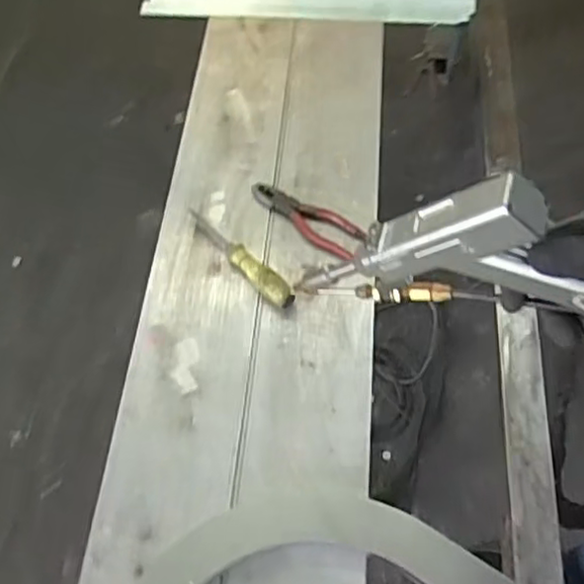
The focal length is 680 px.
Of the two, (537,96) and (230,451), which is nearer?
(230,451)

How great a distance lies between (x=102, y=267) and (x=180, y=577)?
1.20m

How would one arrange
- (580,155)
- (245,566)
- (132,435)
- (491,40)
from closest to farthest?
(245,566) < (132,435) < (491,40) < (580,155)

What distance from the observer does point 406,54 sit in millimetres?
1629

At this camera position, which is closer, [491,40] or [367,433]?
[367,433]

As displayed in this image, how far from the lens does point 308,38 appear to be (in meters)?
1.12

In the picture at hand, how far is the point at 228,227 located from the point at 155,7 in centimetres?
47.6

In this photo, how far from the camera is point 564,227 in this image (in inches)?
18.58

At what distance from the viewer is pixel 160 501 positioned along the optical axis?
75.1 centimetres

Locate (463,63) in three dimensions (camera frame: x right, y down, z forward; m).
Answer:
(0.441, -0.585, 1.727)

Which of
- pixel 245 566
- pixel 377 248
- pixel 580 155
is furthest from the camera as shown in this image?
pixel 580 155

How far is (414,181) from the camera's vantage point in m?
1.73

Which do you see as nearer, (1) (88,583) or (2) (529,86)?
(1) (88,583)

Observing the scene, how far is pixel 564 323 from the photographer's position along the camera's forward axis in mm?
488

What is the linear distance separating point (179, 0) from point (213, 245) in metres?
0.50

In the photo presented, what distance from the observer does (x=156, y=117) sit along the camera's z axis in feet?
6.19

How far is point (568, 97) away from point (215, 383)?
1.47 m

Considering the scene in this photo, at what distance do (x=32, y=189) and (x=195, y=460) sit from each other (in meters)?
1.23

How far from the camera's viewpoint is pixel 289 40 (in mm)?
1111

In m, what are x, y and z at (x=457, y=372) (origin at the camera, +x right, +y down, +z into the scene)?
(0.357, 0.173, 1.459)

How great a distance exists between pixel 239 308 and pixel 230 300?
0.02 meters

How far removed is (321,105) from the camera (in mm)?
1044

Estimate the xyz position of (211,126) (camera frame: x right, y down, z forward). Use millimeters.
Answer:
(-122, -251, 1028)
